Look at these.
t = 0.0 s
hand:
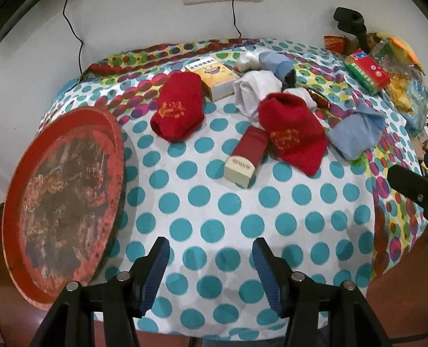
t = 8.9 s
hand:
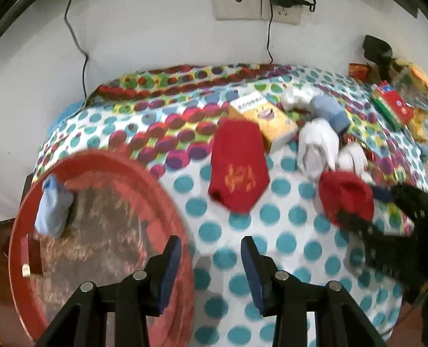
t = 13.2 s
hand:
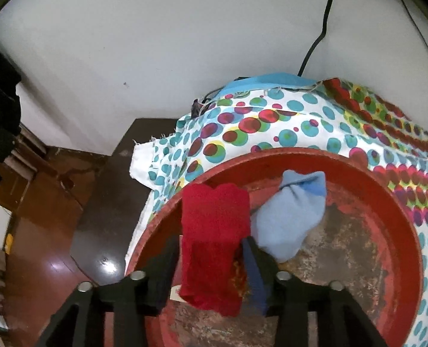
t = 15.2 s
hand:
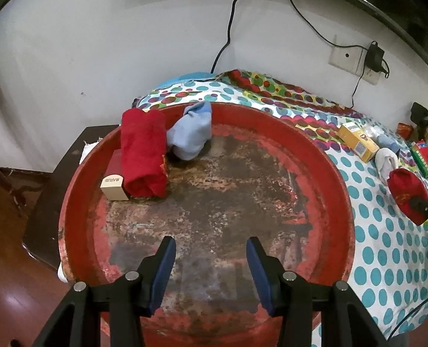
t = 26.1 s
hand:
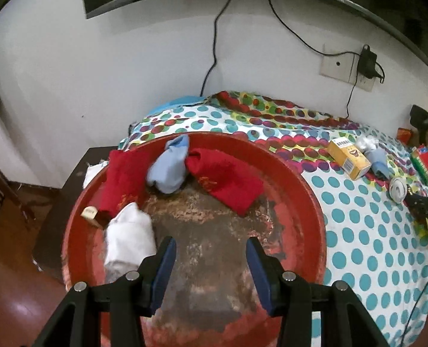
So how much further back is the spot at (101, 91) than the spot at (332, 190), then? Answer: 19.5 cm
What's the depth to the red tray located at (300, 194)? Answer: 21.7 cm
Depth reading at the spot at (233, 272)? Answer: 18.0 cm
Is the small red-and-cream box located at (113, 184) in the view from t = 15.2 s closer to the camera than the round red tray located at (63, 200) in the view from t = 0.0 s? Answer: Yep
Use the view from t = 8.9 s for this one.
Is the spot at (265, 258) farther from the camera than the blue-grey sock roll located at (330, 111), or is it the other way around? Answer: The blue-grey sock roll located at (330, 111)
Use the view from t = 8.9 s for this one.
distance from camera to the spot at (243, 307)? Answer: 14.3 cm
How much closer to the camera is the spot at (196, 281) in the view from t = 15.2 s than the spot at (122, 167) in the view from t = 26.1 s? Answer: 6.7 cm
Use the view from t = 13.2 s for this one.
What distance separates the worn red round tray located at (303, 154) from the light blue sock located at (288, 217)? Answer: 7.4 cm
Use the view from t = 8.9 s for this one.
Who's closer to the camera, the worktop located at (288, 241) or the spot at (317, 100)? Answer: The worktop located at (288, 241)
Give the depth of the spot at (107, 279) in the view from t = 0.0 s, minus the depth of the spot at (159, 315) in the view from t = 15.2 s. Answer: 3.7 cm
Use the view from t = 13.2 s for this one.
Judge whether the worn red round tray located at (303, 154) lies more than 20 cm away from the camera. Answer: Nope
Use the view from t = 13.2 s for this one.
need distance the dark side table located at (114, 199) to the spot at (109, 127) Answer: 45.6 cm
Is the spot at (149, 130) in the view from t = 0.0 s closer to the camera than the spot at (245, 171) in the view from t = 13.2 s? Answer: Nope
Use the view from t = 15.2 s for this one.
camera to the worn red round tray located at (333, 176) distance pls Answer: 19.0 cm
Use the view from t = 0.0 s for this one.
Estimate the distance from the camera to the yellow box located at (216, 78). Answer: 24.0 cm
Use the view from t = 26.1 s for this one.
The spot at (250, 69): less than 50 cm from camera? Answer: Yep
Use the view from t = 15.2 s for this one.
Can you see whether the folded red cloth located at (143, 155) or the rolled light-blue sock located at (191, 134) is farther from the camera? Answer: The rolled light-blue sock
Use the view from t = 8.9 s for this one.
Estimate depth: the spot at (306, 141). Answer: 18.0 cm
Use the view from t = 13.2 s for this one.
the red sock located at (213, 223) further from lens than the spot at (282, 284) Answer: Yep
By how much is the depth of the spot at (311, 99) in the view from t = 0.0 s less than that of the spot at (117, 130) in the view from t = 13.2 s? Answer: 49.2 cm
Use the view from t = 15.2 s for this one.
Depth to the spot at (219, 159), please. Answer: 24.5 cm
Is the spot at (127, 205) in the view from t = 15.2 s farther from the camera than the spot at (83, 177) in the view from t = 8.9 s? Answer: Nope
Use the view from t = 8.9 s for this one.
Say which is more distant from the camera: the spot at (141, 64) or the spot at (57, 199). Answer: The spot at (141, 64)
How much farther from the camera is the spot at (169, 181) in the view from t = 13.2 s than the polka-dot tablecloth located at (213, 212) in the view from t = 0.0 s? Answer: 13.2 cm
